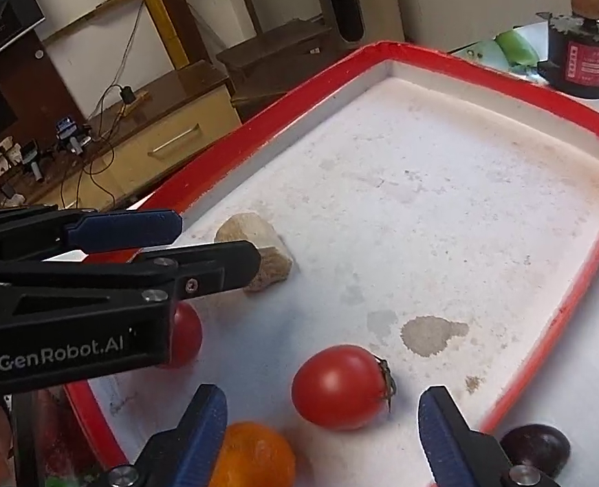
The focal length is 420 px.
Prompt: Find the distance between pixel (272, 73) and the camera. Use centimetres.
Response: Approx. 118.8 centimetres.

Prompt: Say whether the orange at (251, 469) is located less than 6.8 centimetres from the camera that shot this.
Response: No.

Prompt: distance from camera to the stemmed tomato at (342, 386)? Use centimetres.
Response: Approx. 13.9 centimetres.

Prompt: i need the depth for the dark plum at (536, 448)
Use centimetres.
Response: Approx. 11.1 centimetres.

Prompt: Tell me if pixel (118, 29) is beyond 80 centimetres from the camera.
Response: Yes.

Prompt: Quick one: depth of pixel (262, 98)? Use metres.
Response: Approx. 1.085 metres.

